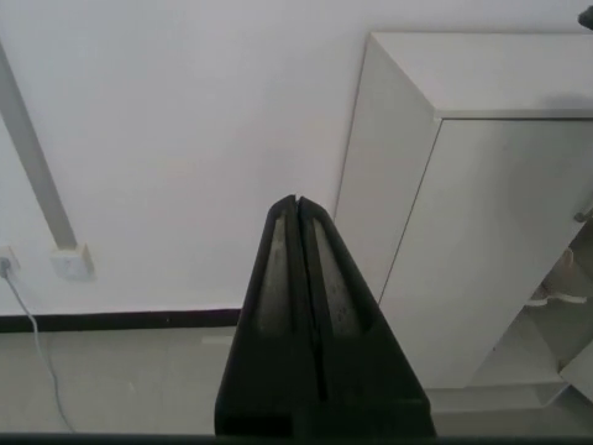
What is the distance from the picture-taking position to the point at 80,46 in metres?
0.612

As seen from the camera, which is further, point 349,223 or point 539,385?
point 539,385

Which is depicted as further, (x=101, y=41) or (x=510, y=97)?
(x=101, y=41)

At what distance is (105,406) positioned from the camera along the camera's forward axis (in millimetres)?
963

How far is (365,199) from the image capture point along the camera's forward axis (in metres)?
0.705

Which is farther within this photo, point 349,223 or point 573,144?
point 349,223

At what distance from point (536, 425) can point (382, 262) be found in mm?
775

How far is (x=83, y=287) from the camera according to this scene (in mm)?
977

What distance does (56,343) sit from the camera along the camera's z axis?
41.44 inches

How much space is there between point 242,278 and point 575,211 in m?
0.678

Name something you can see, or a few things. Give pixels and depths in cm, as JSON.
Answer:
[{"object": "white cabinet", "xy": [389, 186], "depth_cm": 60.1}]

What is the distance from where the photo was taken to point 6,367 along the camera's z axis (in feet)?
3.265

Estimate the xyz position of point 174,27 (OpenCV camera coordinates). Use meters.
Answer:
(-0.190, -0.304, 0.616)

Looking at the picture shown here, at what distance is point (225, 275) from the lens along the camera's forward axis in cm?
101.2

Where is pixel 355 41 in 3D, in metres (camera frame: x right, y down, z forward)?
(0.094, -0.297, 0.672)

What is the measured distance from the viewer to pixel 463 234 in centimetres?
55.9

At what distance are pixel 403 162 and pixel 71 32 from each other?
21.10 inches

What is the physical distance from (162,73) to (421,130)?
43.0cm
